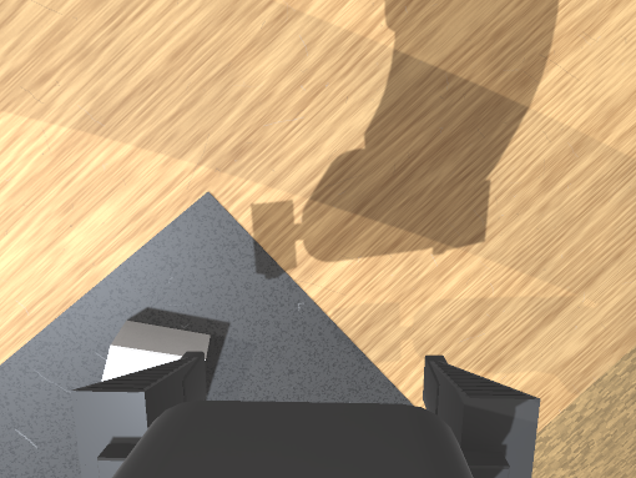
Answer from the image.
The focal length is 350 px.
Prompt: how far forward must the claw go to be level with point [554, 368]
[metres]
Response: 0.144

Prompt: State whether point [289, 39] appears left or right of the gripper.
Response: left

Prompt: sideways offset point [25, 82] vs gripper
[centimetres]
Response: left by 13.8

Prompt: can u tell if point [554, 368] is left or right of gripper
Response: right

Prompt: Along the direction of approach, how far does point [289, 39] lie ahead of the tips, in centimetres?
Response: 6.6

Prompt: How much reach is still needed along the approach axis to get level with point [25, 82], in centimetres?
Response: 3.8

